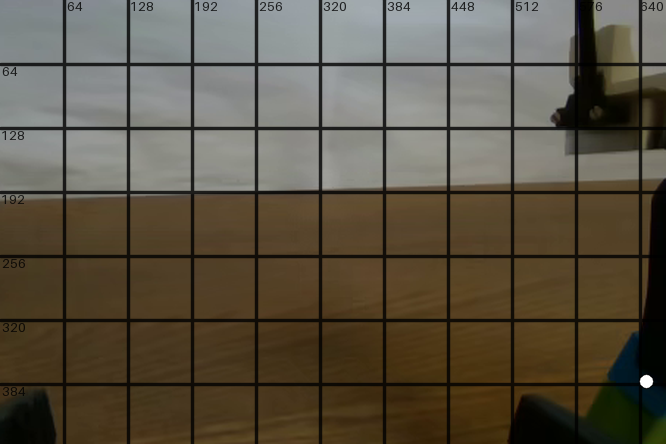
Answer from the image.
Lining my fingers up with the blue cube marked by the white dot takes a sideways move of 16 cm right.
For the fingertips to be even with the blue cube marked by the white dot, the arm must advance 10 cm.
